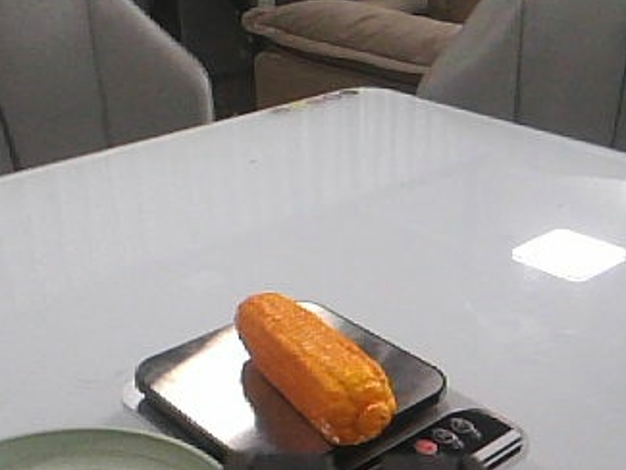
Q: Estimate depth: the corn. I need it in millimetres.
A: About 490mm
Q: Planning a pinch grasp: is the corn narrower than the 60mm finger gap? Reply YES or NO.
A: YES
